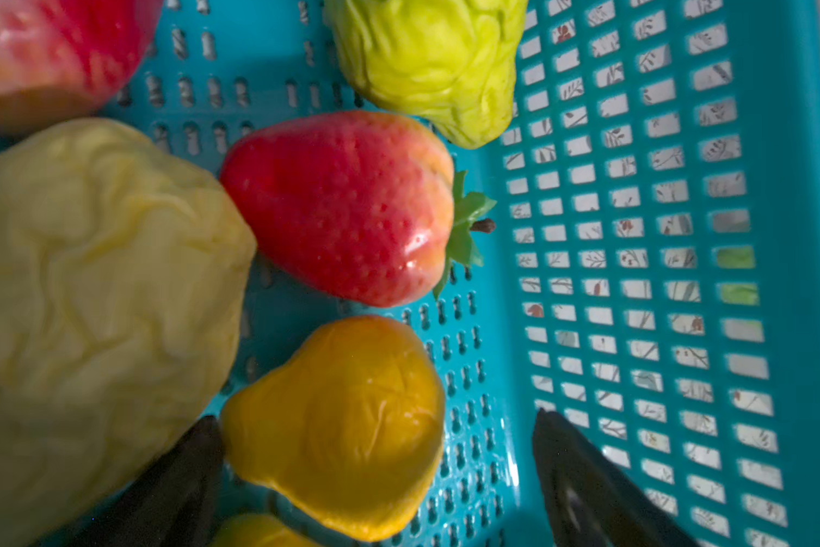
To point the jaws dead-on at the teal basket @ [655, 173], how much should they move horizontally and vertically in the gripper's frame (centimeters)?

Right 9.7 cm, up 4.6 cm.

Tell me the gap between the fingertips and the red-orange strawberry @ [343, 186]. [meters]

About 0.062 m.

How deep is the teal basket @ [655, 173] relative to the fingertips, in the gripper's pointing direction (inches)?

About 2.3 in.

